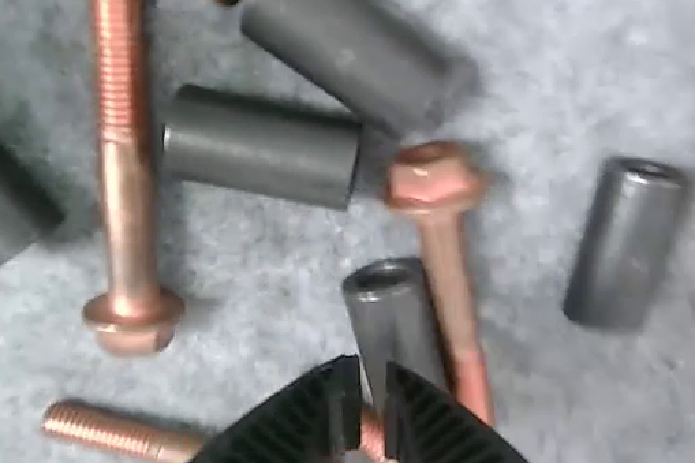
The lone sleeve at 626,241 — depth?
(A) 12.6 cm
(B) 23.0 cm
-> A
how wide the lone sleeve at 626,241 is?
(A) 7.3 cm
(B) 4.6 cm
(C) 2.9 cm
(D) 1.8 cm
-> D
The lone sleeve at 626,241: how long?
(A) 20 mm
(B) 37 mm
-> B
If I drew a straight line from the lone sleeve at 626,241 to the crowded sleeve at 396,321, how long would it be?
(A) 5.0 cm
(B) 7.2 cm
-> A
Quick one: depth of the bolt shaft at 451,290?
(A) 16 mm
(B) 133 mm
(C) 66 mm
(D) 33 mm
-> B
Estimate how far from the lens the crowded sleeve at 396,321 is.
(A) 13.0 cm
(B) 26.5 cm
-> A
